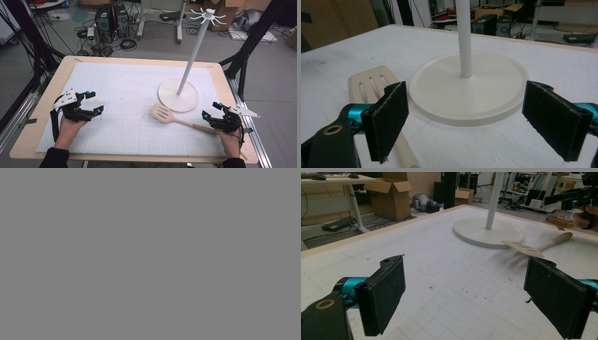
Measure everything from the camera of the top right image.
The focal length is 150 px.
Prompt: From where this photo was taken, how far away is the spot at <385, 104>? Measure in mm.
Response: 71 millimetres.

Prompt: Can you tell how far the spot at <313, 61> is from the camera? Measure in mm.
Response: 458 millimetres.

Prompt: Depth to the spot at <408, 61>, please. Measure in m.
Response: 0.374 metres.

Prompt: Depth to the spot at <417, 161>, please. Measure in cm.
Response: 16.5 centimetres.

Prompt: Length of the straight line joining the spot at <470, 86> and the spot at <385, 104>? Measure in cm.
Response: 18.4 centimetres.

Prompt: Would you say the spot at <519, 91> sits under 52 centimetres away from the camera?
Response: Yes.

